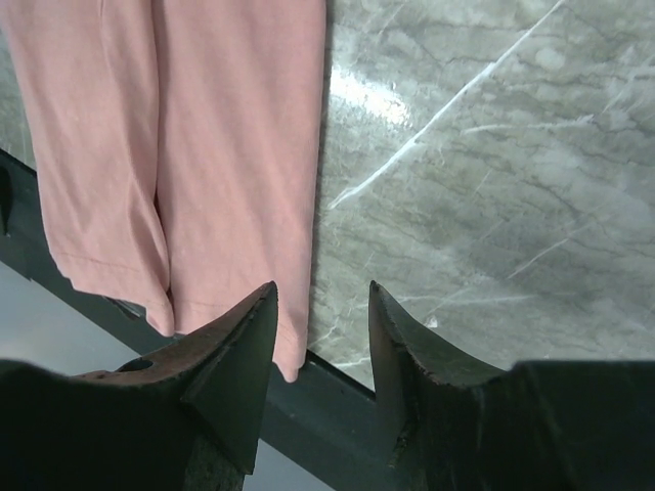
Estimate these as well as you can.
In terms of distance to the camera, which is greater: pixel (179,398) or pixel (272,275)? Pixel (272,275)
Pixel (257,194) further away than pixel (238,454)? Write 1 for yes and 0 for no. 1
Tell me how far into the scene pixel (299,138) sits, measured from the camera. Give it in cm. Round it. 20 cm
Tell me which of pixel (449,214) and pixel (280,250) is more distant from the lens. Pixel (280,250)
